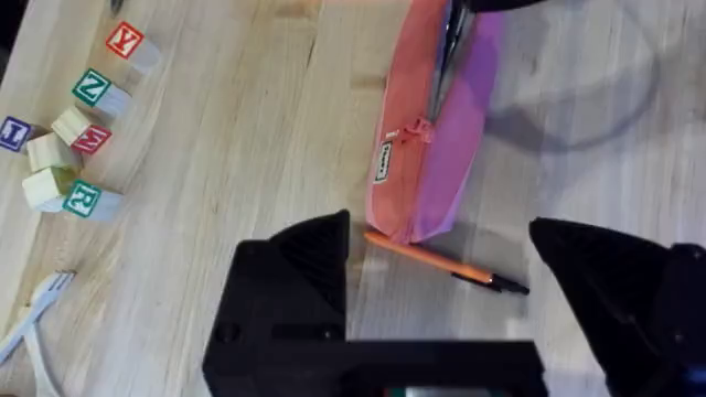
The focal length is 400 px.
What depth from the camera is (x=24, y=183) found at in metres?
0.369

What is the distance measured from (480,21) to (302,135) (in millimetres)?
179

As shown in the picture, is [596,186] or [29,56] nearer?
[596,186]

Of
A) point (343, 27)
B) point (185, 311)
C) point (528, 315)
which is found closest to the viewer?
point (528, 315)

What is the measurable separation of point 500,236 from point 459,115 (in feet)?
0.403

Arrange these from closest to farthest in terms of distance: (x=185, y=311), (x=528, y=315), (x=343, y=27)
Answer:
(x=528, y=315) < (x=185, y=311) < (x=343, y=27)

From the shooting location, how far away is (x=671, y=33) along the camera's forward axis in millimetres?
370

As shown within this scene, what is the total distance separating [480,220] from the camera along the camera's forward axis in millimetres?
355

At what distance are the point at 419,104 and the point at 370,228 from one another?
0.411 ft

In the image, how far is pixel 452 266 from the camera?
34.3cm

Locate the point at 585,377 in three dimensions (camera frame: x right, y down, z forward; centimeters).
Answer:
(19.1, 14.2, 32.7)

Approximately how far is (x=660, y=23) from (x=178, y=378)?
54.4 centimetres

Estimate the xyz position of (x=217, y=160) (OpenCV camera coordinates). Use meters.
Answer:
(-0.127, -0.041, 0.386)

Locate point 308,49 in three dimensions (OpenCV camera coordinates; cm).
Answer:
(-4.1, -15.2, 39.7)

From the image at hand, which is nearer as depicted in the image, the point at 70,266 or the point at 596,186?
the point at 596,186

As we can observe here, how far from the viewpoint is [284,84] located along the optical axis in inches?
15.47

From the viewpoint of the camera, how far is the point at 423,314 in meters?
0.346

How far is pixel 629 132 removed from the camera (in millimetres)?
357

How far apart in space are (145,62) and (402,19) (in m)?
0.257

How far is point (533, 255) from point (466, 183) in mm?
84

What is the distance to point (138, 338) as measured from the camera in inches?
14.35

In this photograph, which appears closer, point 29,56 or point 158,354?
point 158,354

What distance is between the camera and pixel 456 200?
0.340 meters
